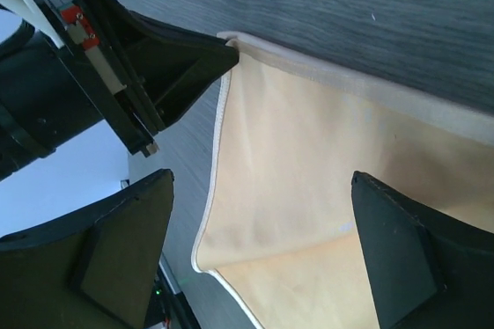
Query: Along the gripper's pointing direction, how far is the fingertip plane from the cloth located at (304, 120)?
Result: ~6.2 centimeters
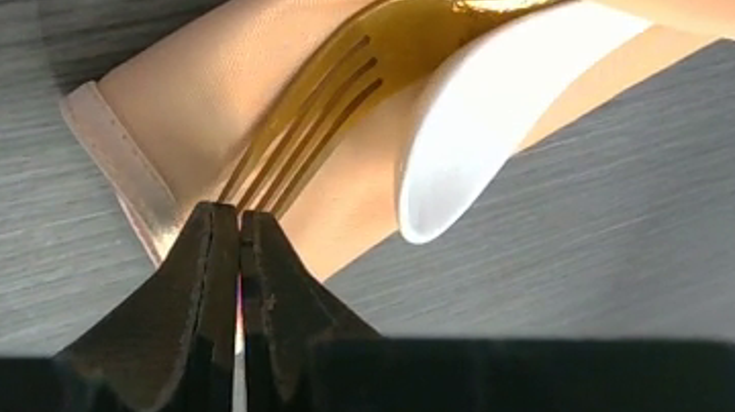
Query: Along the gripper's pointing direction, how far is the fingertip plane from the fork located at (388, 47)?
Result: ~3.1 centimeters
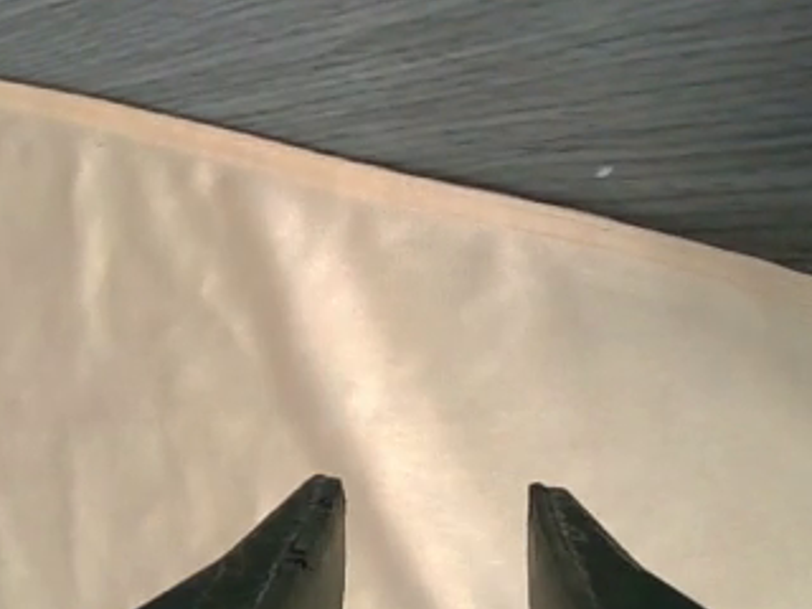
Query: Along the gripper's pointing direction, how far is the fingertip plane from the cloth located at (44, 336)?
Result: ~11.5 centimeters
